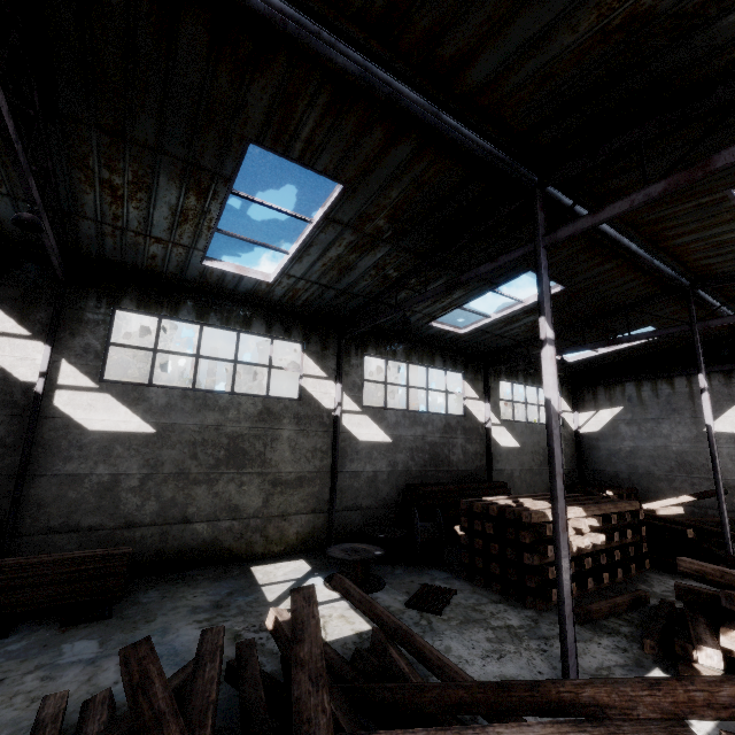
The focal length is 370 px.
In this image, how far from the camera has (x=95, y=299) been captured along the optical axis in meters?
9.71

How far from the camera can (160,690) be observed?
257 centimetres

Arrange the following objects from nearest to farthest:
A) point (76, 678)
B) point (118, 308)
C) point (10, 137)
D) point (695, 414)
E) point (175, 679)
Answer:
point (175, 679) → point (10, 137) → point (76, 678) → point (118, 308) → point (695, 414)

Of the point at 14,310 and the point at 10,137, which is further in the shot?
the point at 14,310

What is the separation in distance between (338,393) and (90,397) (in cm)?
702

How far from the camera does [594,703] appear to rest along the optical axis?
2.88 m

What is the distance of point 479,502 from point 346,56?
9.84 meters

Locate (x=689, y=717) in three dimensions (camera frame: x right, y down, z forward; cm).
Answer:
(225, 244, 256)

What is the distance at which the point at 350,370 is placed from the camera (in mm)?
13688

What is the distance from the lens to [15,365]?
28.4ft

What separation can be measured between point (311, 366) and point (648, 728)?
11.2m

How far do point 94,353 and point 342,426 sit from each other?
299 inches

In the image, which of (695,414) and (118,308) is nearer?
(118,308)

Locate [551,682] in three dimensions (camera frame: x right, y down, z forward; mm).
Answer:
(1552, 2654, 3094)

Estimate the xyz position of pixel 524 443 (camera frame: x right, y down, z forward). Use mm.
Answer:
(7958, 3877, 18656)

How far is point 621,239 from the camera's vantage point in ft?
30.0

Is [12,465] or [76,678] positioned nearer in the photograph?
[76,678]

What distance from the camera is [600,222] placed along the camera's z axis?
6.12 m

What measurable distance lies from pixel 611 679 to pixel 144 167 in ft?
31.2

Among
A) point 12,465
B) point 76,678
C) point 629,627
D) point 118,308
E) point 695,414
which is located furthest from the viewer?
point 695,414

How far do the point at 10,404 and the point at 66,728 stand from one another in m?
7.08

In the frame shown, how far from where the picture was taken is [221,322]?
11383 mm

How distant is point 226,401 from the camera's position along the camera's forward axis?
11117mm
